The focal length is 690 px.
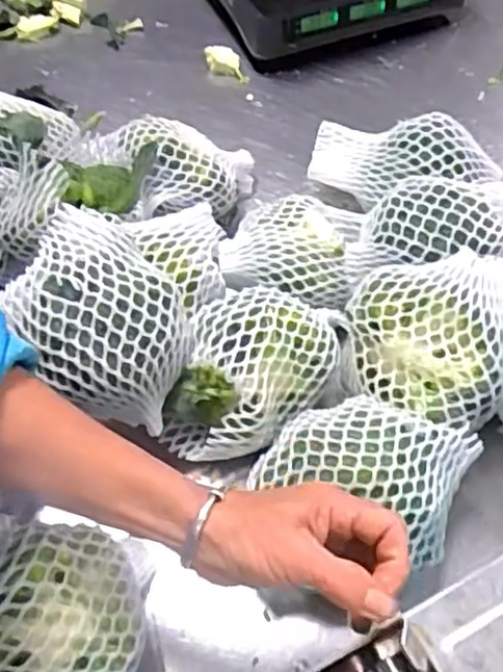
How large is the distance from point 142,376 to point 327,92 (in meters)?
0.53

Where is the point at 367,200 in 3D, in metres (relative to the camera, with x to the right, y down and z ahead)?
(0.120, -0.141, 0.707)

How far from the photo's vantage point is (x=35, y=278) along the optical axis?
0.52 metres

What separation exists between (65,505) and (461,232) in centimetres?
39.5

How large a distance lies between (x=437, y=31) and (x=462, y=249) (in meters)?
0.51

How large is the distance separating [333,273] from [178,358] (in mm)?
177

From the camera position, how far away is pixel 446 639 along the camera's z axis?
1.265 ft

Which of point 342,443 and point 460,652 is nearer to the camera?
point 460,652

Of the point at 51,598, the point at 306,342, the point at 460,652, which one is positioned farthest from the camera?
the point at 306,342

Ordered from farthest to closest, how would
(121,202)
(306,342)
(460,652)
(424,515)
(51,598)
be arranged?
1. (121,202)
2. (306,342)
3. (424,515)
4. (51,598)
5. (460,652)

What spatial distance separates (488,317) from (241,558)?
0.29 m

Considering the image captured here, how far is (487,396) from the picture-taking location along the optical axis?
1.803 feet

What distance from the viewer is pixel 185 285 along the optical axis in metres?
0.60

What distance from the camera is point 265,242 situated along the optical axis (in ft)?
2.06

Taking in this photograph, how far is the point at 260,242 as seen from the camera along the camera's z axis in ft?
2.06

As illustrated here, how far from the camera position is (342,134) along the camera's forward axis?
73.2 centimetres

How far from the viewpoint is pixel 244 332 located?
0.55 metres

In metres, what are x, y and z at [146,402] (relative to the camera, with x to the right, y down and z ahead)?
(-0.079, 0.048, 0.522)

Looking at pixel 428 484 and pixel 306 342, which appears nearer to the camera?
pixel 428 484

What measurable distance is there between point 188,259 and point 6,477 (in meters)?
0.26

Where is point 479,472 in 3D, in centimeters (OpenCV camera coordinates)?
(20.1, 11.9, 63.1)

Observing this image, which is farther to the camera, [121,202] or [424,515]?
[121,202]

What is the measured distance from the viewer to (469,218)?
0.60 m
